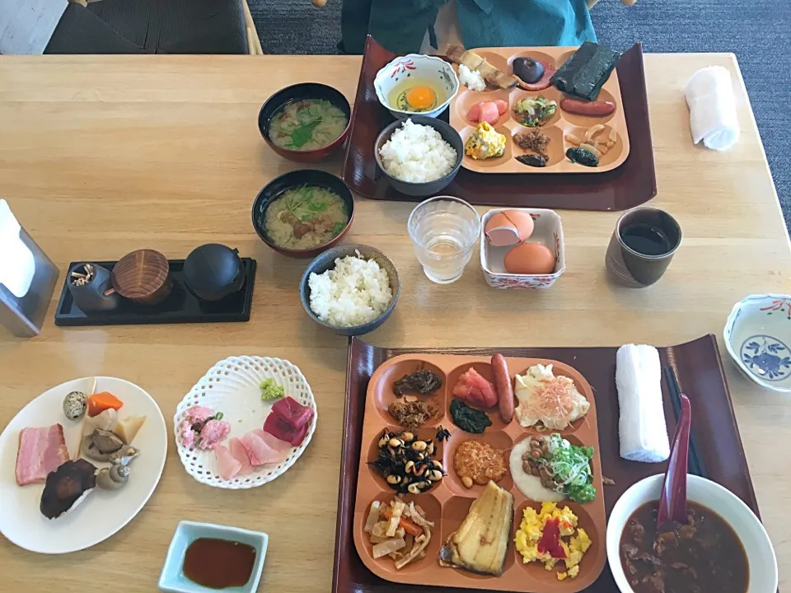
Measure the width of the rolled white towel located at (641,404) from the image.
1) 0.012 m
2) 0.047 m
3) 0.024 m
2) 0.047 m
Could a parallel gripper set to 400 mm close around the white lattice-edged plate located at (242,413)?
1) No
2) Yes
2) Yes
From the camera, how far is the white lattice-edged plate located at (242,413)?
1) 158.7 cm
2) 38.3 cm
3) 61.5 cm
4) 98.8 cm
4) 98.8 cm
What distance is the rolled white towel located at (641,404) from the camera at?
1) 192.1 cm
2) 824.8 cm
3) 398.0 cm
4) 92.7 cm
4) 92.7 cm
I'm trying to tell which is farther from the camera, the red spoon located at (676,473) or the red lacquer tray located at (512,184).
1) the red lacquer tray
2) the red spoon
1) the red lacquer tray
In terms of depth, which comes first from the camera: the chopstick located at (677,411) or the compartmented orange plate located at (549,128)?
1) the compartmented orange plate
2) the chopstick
2) the chopstick
